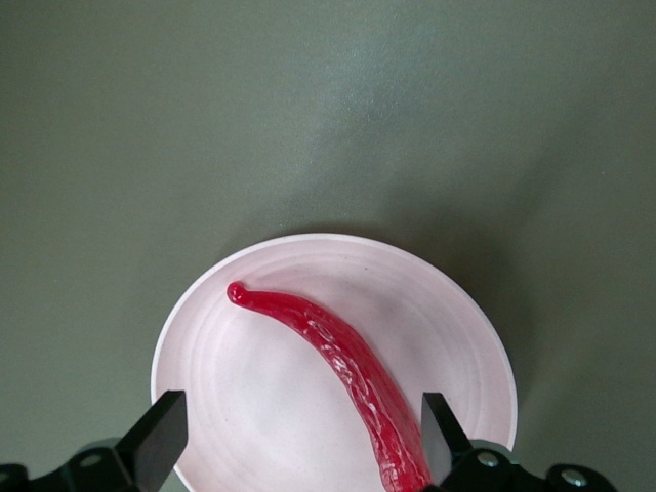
Looking at this frame, should the TCP go left to align with the red chili pepper located at x=338, y=359? Return a boolean.
Answer: false
Is the red chili pepper located at x=338, y=359 beyond where the jaws end up after a 60 millimetres advance along their pointing direction? Return a boolean.
Answer: false
